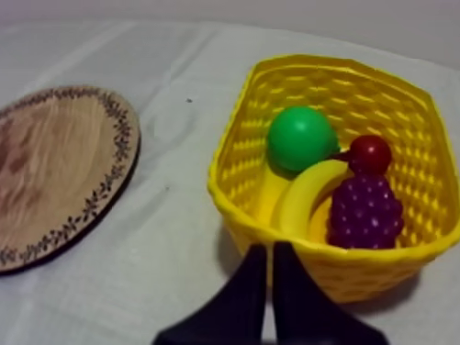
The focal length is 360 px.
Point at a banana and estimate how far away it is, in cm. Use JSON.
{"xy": [313, 184], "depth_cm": 33.3}
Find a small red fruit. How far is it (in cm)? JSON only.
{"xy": [368, 150], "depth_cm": 35.6}
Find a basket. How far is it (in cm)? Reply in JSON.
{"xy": [371, 103], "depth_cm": 36.7}
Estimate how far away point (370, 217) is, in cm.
29.0
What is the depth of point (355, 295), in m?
0.252
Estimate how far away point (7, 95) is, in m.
0.449
